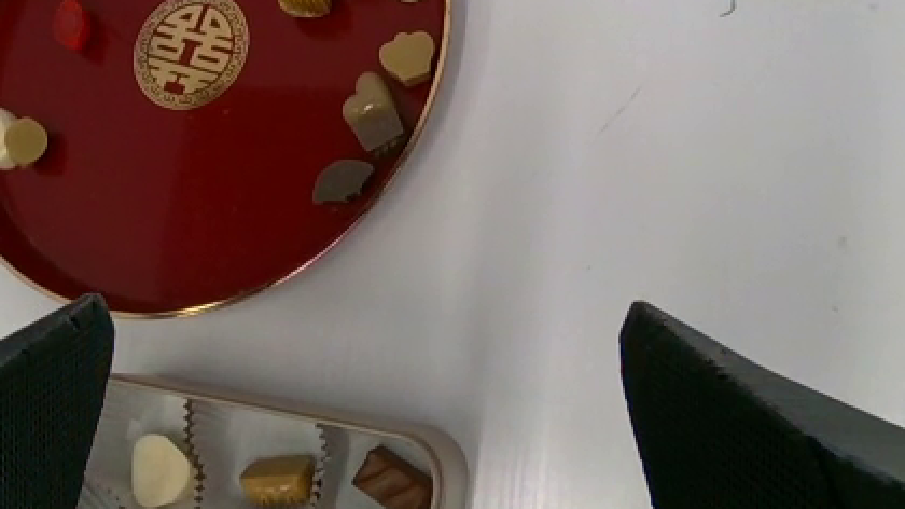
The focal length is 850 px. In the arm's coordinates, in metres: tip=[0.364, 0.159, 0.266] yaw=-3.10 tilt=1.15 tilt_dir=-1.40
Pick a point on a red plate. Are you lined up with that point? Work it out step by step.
Red plate: at (162, 208)
Spot straight below the gripper: (532, 393)
Error right in the picture ~ -0.189 m
Error up in the picture ~ 0.098 m
Picture right, in the arm's axes = (cos(yaw), sin(yaw)) = (cos(-3.10), sin(-3.10)) = (-0.999, -0.042)
Picture up, in the arm's axes = (-sin(yaw), cos(yaw)) = (0.042, -0.999)
Move = error right * picture right + error up * picture up = -0.189 * (-0.999, -0.042) + 0.098 * (0.042, -0.999) = (0.193, -0.090) m
Target = tip + move = (0.364, 0.159) + (0.193, -0.090) = (0.557, 0.069) m
Length of the move = sqrt(0.193**2 + (-0.090)**2) = 0.213 m
Lined up (within 0.02 m)? 0.213 >= 0.02, so no
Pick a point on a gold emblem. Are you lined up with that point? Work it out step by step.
Gold emblem: at (195, 35)
Spot straight below the gripper: (532, 393)
Error right in the picture ~ -0.175 m
Error up in the picture ~ 0.194 m
Picture right, in the arm's axes = (cos(yaw), sin(yaw)) = (cos(-3.10), sin(-3.10)) = (-0.999, -0.042)
Picture up, in the arm's axes = (-sin(yaw), cos(yaw)) = (0.042, -0.999)
Move = error right * picture right + error up * picture up = -0.175 * (-0.999, -0.042) + 0.194 * (0.042, -0.999) = (0.183, -0.186) m
Target = tip + move = (0.364, 0.159) + (0.183, -0.186) = (0.547, -0.027) m
Length of the move = sqrt(0.183**2 + (-0.186)**2) = 0.261 m
Lined up (within 0.02 m)? 0.261 >= 0.02, so no
